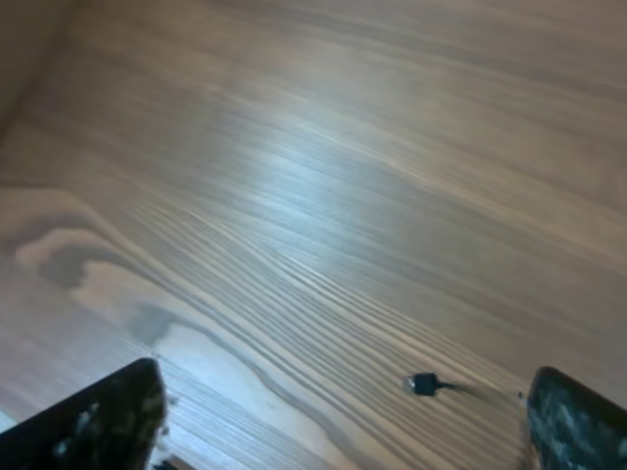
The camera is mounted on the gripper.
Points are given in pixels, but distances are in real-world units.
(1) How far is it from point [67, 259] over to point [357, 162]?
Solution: about 34.8 cm
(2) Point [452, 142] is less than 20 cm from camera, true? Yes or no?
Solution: no
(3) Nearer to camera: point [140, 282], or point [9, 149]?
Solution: point [140, 282]
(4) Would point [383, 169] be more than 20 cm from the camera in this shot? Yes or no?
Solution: yes
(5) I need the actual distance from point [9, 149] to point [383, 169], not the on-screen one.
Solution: about 47.1 cm
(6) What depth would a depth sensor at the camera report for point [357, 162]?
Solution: about 43.1 cm
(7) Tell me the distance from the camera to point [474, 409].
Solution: about 35.8 cm
